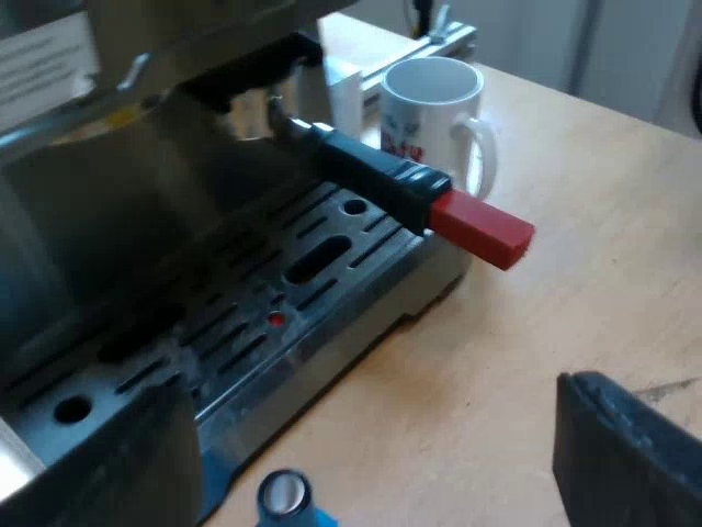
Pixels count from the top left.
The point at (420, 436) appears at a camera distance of 39.8 cm.
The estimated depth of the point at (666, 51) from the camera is 121.4 cm.
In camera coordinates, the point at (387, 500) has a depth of 36.8 cm.
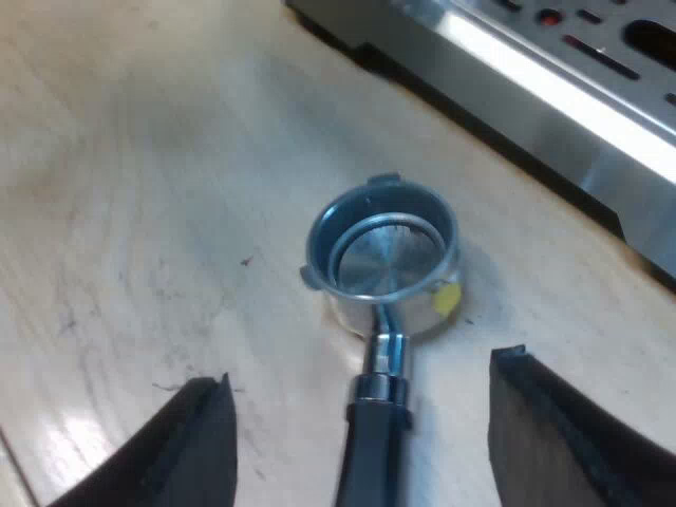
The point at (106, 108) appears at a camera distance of 36.2 cm.
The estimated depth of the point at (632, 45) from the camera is 26.1 cm.
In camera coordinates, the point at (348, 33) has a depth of 33.3 cm.
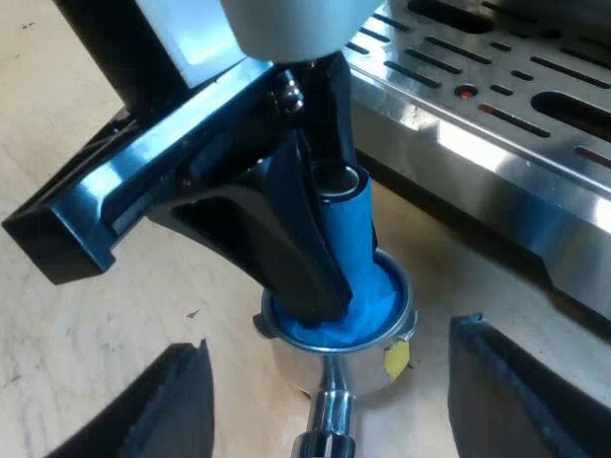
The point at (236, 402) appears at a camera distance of 25.2 cm.
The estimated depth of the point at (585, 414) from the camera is 8.0 cm.
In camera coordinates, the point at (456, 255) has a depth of 29.2 cm.
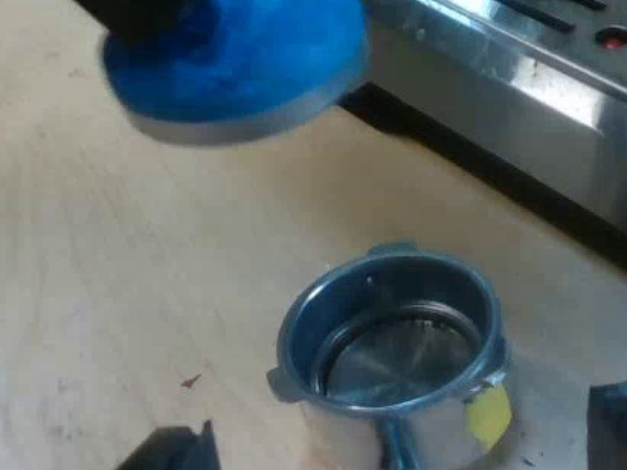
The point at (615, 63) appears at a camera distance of 27.6 cm.
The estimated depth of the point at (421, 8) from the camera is 31.5 cm.
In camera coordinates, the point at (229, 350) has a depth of 29.6 cm.
